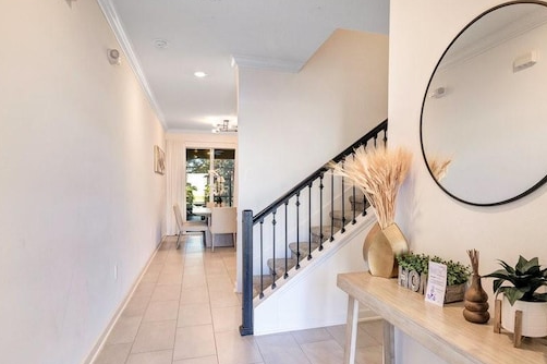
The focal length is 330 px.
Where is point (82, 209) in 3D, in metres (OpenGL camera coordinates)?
(-1.22, -0.18, -2.15)

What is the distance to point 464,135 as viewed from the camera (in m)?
1.36

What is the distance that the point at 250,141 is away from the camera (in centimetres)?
382

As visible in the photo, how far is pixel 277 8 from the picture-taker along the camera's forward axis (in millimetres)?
2668

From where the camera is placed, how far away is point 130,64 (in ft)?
12.2

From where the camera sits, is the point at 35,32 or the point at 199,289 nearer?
the point at 35,32

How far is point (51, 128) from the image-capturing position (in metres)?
1.74

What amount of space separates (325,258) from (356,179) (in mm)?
1408

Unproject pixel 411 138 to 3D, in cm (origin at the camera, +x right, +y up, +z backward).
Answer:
(72, 22, -167)

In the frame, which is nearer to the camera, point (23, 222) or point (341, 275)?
point (23, 222)

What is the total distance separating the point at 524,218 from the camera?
1.09 meters

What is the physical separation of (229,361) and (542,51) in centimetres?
243

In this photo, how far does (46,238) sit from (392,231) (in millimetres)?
1723

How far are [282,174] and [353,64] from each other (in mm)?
1686

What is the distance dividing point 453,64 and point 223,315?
9.13 ft

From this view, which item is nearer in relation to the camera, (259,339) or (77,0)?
(77,0)

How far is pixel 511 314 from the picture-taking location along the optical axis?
94 cm

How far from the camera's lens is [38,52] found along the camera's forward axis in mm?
1628

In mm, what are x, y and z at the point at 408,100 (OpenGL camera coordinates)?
(711, 423, -1704)

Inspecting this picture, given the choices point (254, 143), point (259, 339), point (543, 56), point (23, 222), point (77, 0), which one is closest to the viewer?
point (543, 56)

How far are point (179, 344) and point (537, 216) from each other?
2.49 metres

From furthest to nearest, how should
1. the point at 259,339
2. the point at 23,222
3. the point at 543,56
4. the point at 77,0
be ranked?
the point at 259,339, the point at 77,0, the point at 23,222, the point at 543,56

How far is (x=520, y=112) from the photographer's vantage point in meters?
1.12
